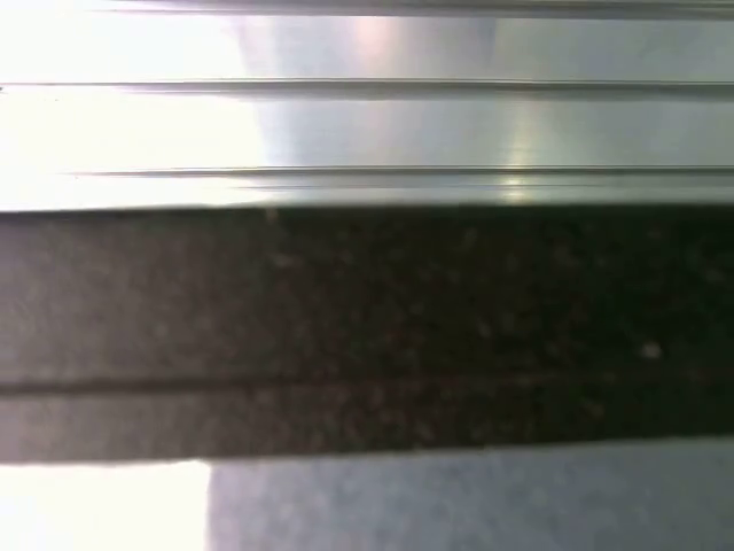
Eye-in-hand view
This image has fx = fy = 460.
Operator: Find the distance between the spot at pixel (724, 177) and the camera.
(a) 33.1 cm (b) 13.4 cm (c) 21.1 cm (d) 8.5 cm
Robot: (c)
Operator: How far away from the viewer does the spot at pixel (669, 129) sit?
(a) 20.8 cm (b) 34.5 cm (c) 12.6 cm
Robot: (a)
Operator: What's the depth of the spot at pixel (593, 82) in this frame?
(a) 11.0 cm (b) 5.9 cm (c) 39.2 cm (d) 20.8 cm
Robot: (d)
